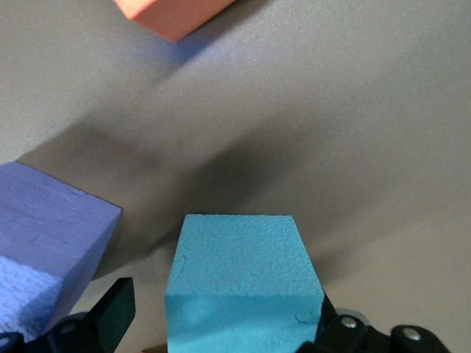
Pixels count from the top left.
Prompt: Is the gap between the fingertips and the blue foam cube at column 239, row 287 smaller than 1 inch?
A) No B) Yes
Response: A)

